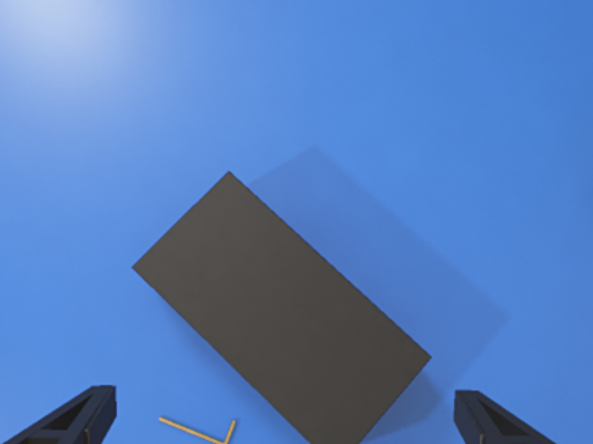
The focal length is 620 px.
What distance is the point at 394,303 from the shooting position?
1.269ft

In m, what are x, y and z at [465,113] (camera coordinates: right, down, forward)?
(0.114, -0.073, 0.415)

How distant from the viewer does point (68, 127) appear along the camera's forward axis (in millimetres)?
405

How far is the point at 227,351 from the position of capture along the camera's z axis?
330mm

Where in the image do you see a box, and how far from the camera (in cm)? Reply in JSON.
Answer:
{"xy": [282, 318], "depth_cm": 33.5}

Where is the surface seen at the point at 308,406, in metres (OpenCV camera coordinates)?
(0.006, 0.096, 0.326)

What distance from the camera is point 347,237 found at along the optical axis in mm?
395

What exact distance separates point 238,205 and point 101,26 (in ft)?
0.583

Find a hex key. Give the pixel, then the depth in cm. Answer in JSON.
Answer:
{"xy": [201, 435], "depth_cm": 36.5}

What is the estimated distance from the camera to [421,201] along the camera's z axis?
0.401 metres

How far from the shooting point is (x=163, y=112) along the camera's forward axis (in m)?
0.409

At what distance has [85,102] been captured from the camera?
1.342ft

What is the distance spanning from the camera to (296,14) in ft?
1.402
